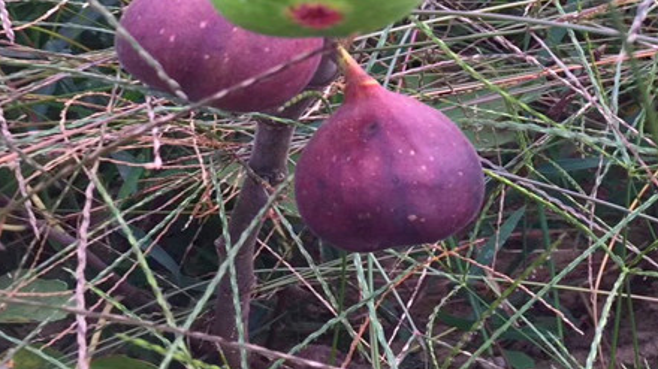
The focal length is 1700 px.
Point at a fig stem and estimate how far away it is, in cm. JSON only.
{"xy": [250, 227], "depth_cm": 41.4}
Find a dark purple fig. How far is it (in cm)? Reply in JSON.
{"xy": [208, 50], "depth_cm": 35.3}
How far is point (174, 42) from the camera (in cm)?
35.5
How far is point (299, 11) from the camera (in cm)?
29.5
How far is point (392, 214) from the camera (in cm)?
36.0
